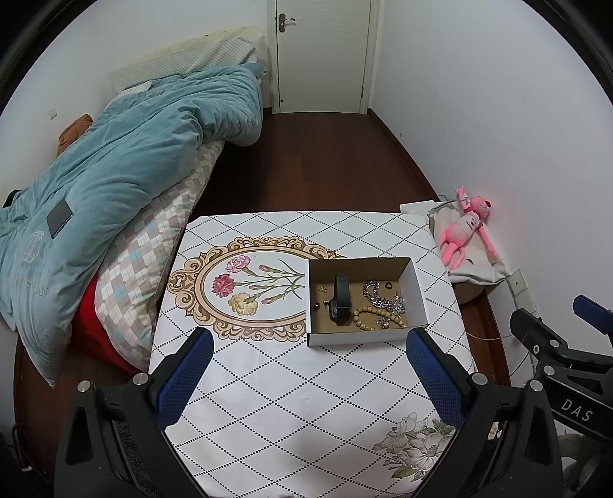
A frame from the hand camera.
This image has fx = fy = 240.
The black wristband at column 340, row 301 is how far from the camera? ~340 mm.
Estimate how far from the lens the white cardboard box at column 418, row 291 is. ~331 mm.
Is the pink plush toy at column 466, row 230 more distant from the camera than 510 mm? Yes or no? Yes.
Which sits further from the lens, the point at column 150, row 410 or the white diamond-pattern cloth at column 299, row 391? The white diamond-pattern cloth at column 299, row 391.
